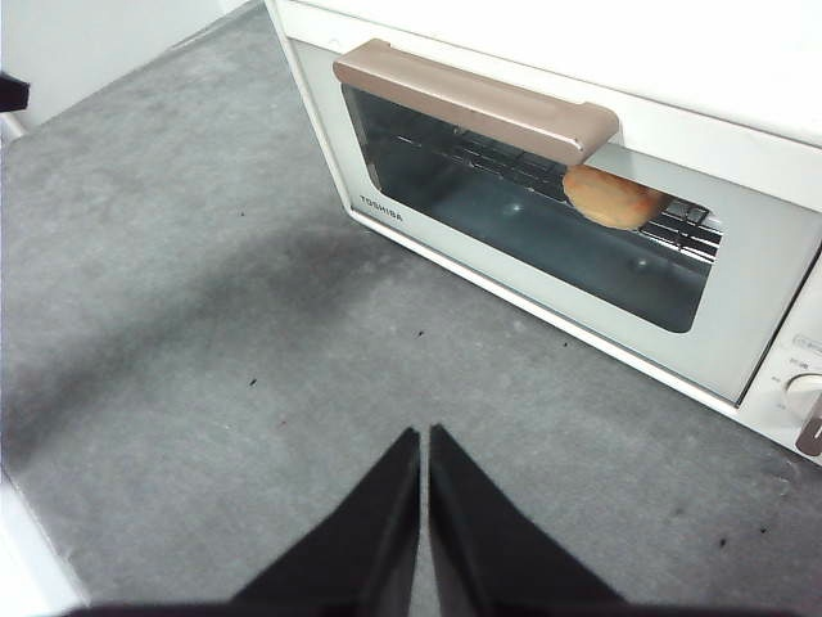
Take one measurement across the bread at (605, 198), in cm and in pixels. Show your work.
Real span ≈ 5.1 cm
Opposite edges: (562, 184), (655, 215)
Span in the image = √((655 - 562)² + (215 - 184)²) = 98 px
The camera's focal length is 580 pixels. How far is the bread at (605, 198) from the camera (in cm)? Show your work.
Distance = focal length · real span / span in the image = 580 · 5.1 / 98 = 30.2 cm
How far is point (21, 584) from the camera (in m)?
0.346
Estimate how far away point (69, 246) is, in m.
0.534
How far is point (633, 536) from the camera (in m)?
0.307
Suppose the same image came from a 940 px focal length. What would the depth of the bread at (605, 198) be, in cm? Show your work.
Distance = focal length · real span / span in the image = 940 · 5.1 / 98 = 48.9 cm
